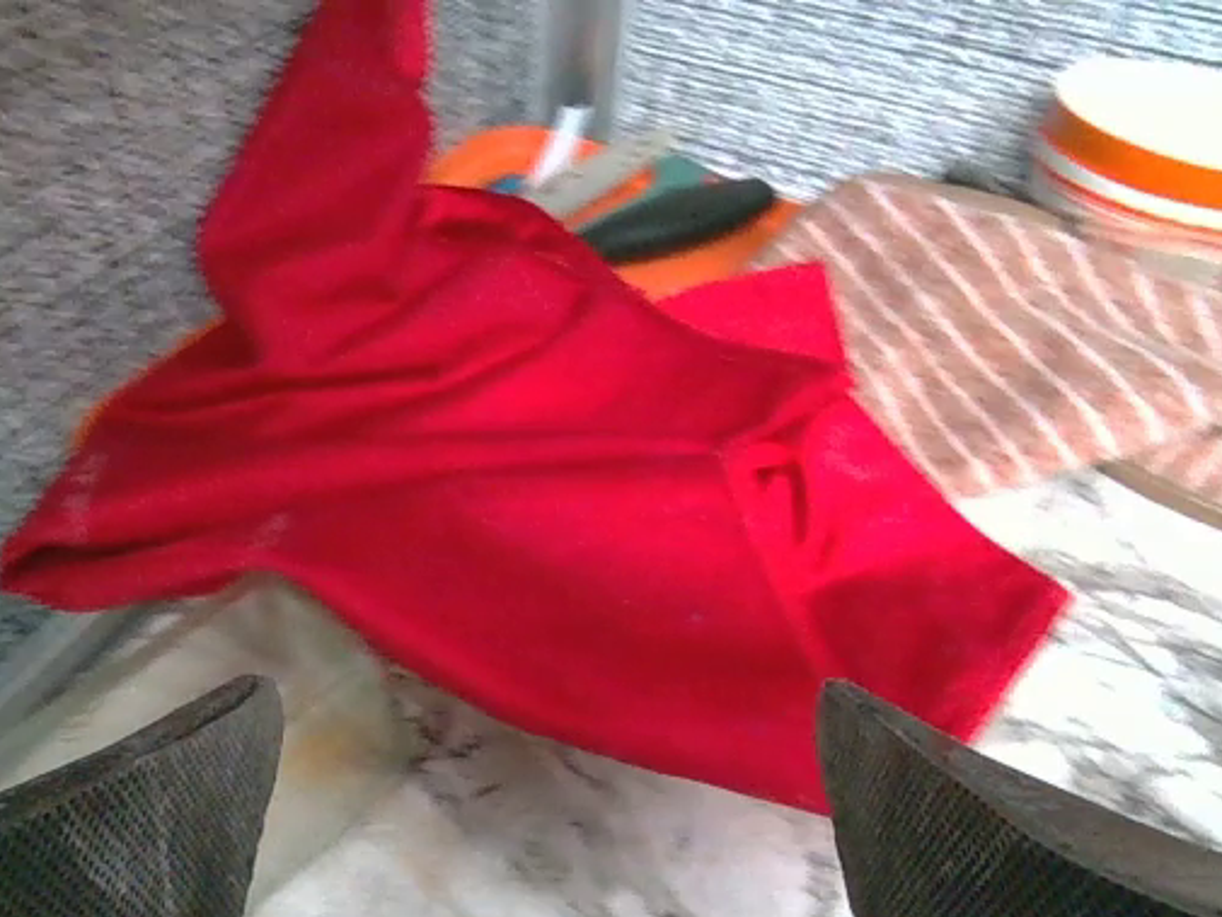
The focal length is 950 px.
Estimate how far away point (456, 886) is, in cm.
23.9
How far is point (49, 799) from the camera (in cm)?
9.4
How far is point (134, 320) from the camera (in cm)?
33.1
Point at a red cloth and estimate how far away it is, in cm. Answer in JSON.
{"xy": [627, 526], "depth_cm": 25.1}
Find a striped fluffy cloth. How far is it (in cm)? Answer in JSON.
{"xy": [1019, 352], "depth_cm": 32.7}
